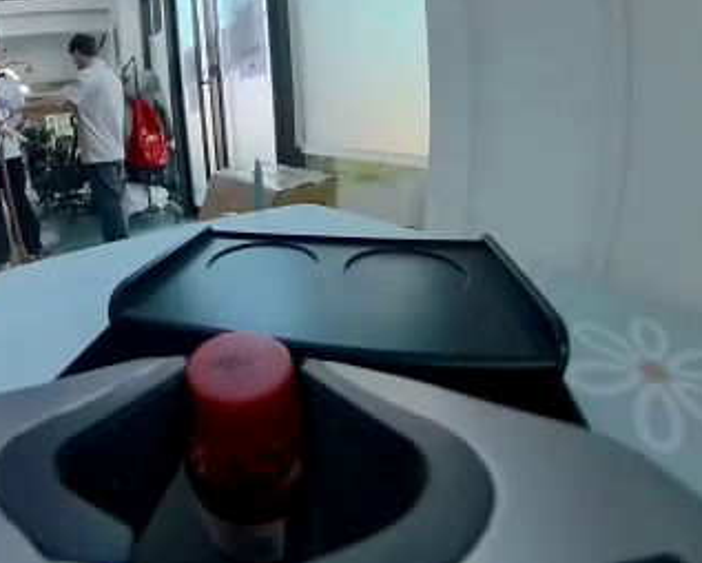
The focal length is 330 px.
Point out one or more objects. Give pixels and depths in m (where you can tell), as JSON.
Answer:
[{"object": "bottle", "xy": [244, 448], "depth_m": 0.088}, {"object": "hall", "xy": [1, 160]}]

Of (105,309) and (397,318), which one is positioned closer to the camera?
(397,318)

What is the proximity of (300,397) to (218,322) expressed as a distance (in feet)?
0.298

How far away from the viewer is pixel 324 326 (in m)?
0.176

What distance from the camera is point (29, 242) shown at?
1683 mm

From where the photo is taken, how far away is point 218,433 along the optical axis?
0.281 ft

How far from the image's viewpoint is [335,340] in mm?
166

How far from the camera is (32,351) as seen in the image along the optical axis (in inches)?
8.23

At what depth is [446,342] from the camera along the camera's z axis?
16.9cm

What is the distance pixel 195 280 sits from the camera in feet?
0.694

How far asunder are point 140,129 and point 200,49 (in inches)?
34.13

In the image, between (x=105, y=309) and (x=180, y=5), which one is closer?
(x=105, y=309)

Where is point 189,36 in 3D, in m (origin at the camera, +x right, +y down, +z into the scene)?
(-1.204, -1.935, 1.974)

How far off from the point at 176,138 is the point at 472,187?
274.7 centimetres

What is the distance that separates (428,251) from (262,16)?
1.756 metres

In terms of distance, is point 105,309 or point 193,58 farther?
point 193,58

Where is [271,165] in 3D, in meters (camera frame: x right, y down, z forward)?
(-0.342, -0.513, 1.398)

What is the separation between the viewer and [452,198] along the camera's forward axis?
0.726m
